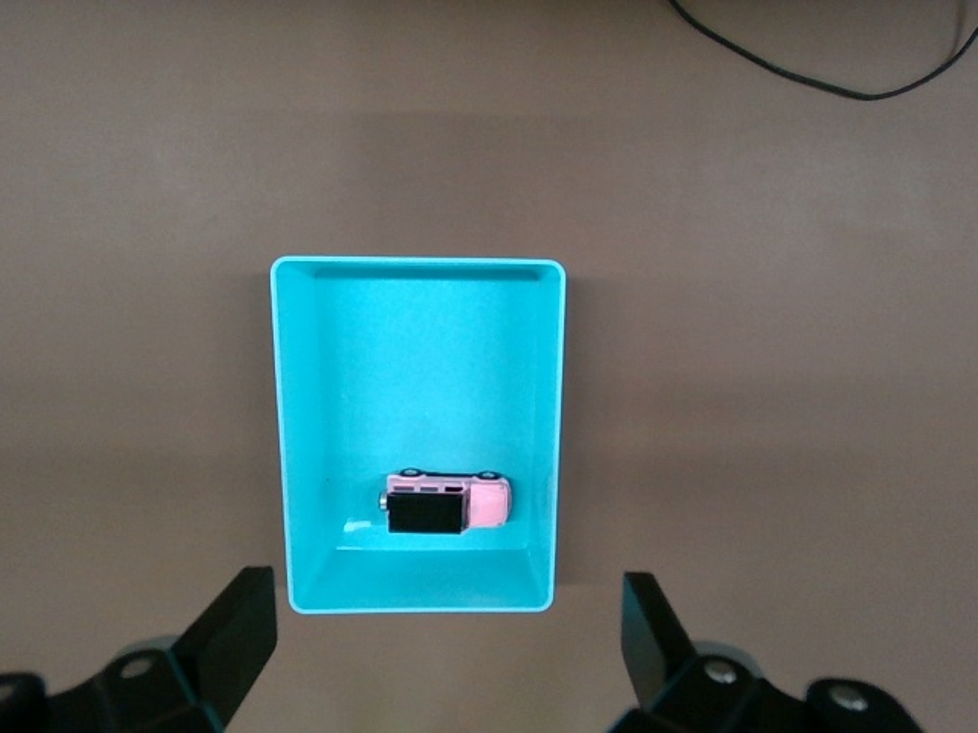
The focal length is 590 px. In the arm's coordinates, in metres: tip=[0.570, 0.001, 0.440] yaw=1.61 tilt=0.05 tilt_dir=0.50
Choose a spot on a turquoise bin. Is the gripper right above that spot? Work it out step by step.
Turquoise bin: pixel (422, 362)
Spot straight below the gripper: (468, 361)
Offset right in the image ≈ -0.045 m
Offset up in the image ≈ 0.001 m
Image right, in the arm's axes = (cos(yaw), sin(yaw)) = (cos(1.61), sin(1.61)) = (-0.039, 0.999)
Image up, in the arm's axes = (-sin(yaw), cos(yaw)) = (-0.999, -0.039)
Move = offset right × image right + offset up × image up = -0.045 × (-0.039, 0.999) + 0.001 × (-0.999, -0.039) = (0.001, -0.045) m
New position = tip + move = (0.570, 0.001) + (0.001, -0.045) = (0.571, -0.044) m
Length of the move = √(0.001² + (-0.045)²) = 0.045 m
Lined up (within 0.02 m)? 0.045 ≥ 0.02, so no
